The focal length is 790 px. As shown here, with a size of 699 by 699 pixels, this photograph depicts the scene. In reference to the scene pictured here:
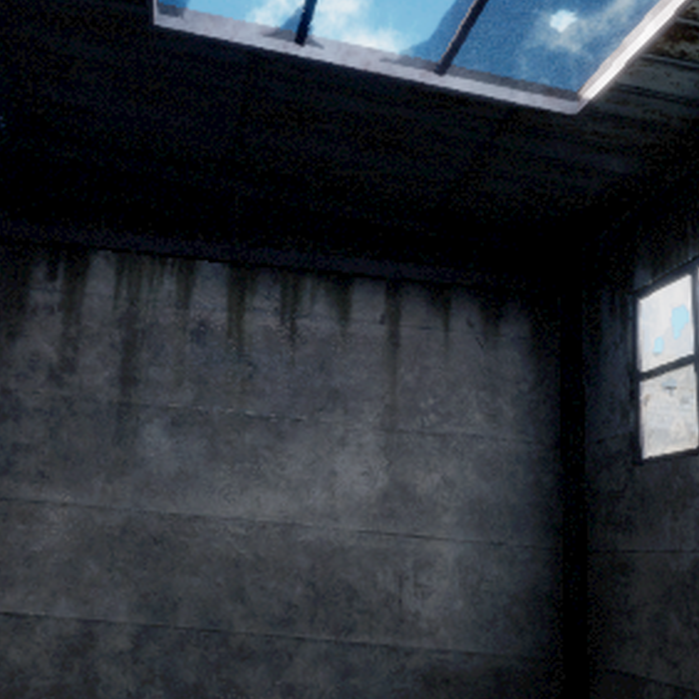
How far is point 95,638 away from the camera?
901cm

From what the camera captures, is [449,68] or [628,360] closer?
[449,68]

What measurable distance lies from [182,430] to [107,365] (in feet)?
4.19

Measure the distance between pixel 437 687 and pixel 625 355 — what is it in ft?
15.1

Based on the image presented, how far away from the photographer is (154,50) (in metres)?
8.26

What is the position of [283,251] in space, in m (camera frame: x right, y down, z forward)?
(-0.95, -1.29, 10.65)

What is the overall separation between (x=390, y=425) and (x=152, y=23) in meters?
5.63

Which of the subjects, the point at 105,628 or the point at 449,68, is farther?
the point at 105,628

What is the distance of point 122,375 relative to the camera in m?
9.88

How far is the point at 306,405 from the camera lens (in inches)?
408

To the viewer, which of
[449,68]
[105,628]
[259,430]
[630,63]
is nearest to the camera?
[630,63]

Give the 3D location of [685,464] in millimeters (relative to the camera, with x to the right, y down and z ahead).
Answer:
(3359, 1223, 8933)

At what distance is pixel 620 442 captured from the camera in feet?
33.2

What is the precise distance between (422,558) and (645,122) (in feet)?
18.1

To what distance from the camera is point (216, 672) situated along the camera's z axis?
30.4 ft

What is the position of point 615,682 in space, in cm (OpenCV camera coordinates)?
(293, 383, 961)

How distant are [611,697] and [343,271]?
6.01m

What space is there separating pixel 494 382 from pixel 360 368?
181 cm

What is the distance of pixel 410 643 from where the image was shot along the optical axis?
992 centimetres

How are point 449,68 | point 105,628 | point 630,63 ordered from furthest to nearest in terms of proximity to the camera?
1. point 105,628
2. point 449,68
3. point 630,63

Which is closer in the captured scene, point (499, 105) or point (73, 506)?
point (499, 105)

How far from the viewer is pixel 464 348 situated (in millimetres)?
11079

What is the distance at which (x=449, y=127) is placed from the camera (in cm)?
913
